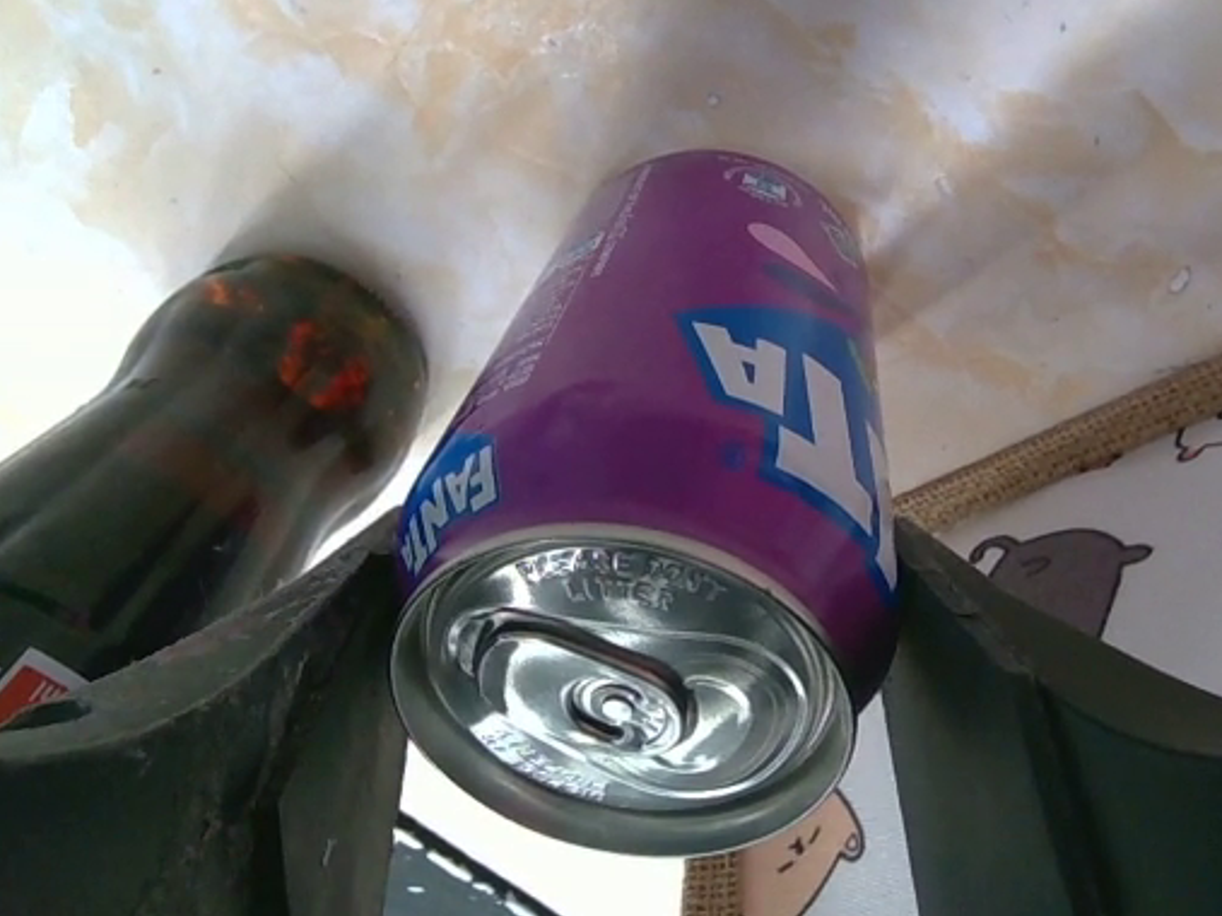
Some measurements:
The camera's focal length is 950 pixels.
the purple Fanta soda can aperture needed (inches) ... 2.2
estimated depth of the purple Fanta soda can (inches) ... 4.0
